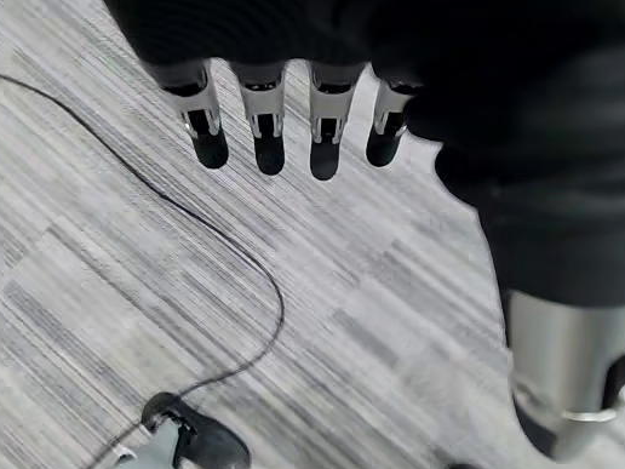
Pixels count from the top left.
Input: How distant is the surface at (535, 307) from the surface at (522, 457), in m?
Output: 0.661 m
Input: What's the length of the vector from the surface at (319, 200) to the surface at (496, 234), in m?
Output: 0.581 m
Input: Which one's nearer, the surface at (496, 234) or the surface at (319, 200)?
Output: the surface at (496, 234)
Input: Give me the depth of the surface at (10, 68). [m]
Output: 0.708 m
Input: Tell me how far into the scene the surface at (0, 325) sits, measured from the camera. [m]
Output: 0.639 m
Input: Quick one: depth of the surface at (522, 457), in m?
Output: 0.556 m
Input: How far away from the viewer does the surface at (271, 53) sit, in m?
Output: 0.066 m
